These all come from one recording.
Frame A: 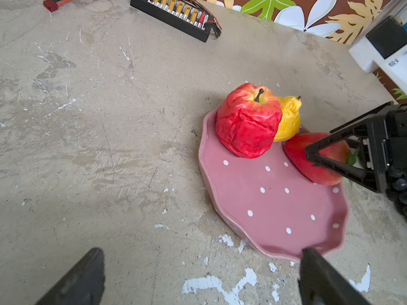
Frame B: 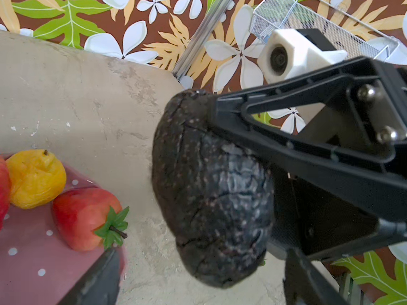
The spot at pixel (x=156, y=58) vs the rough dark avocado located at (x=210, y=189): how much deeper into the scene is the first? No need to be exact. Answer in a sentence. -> The spot at pixel (x=156, y=58) is farther by 0.66 m.
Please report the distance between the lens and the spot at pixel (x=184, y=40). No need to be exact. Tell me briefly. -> 0.77 m or so.
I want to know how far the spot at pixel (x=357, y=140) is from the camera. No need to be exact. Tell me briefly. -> About 0.10 m.
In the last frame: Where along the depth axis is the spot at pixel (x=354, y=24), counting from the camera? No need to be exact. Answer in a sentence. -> The depth is 0.54 m.
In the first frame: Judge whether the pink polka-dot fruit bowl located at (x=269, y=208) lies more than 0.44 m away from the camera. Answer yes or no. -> No
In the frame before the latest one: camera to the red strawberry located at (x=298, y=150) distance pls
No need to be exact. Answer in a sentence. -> It's 0.30 m away.
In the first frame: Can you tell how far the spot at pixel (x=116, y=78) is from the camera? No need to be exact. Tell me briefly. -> 0.29 m, roughly.
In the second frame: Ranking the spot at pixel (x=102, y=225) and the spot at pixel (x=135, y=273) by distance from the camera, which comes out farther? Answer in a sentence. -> I'd go with the spot at pixel (x=135, y=273).
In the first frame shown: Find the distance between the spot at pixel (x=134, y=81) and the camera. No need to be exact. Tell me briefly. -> Somewhere near 0.30 m.
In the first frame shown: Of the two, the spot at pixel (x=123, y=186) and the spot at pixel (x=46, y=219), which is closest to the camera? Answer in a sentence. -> The spot at pixel (x=46, y=219) is closer to the camera.
